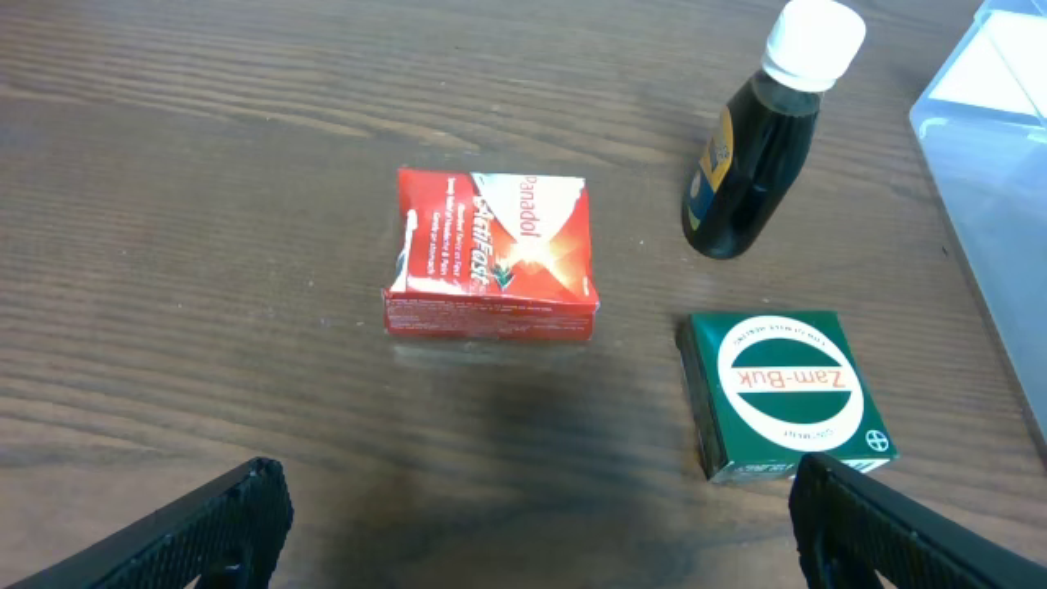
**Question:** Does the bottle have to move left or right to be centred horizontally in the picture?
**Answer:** left

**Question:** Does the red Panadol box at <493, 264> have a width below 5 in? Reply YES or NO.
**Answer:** YES

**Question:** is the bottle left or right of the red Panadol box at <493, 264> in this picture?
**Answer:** right

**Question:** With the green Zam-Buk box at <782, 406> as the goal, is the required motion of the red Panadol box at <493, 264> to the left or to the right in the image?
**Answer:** right

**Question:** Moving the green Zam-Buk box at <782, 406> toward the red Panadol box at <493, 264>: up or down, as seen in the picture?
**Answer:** up

